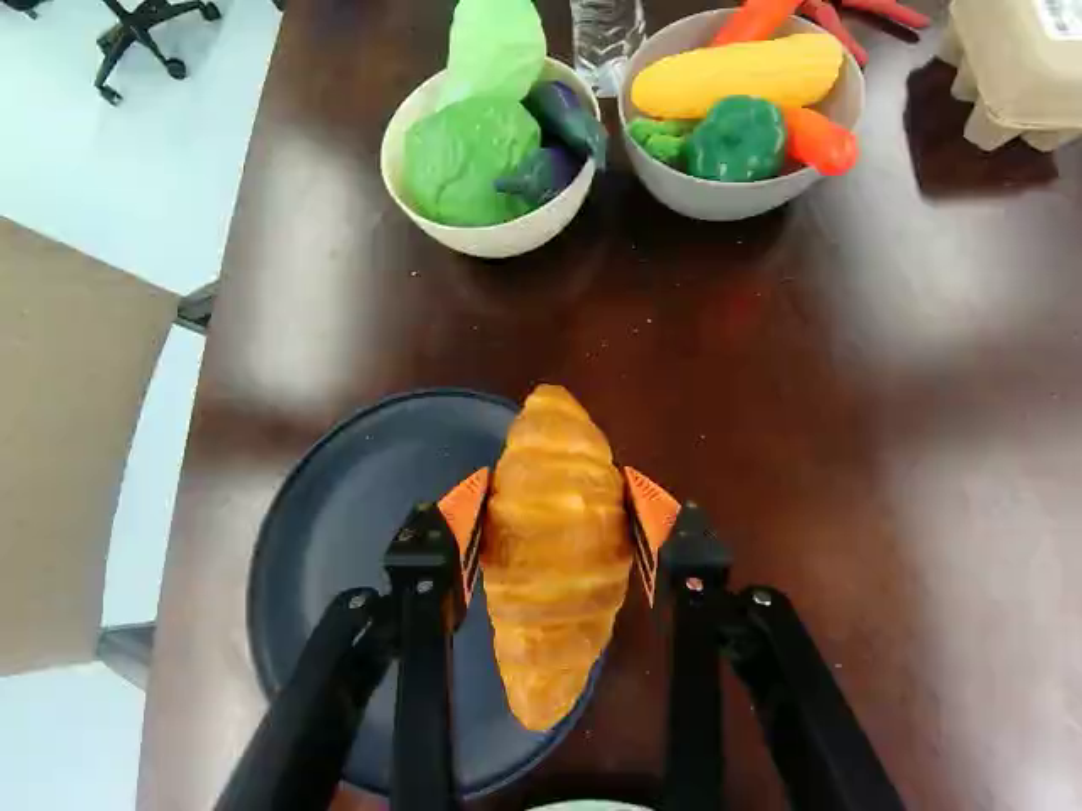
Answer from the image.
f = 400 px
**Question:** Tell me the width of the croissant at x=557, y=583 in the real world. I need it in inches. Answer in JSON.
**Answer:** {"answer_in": 2.4}

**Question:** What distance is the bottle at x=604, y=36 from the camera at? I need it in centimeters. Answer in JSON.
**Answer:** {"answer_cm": 36.3}

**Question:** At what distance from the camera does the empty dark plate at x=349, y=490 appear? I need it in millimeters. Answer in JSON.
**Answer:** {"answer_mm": 303}

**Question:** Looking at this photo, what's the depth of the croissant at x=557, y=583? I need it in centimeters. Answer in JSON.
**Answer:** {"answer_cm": 15.4}

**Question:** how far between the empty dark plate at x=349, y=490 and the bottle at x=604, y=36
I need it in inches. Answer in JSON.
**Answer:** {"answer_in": 17.9}

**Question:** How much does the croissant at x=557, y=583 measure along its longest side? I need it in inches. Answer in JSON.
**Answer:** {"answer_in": 5.5}

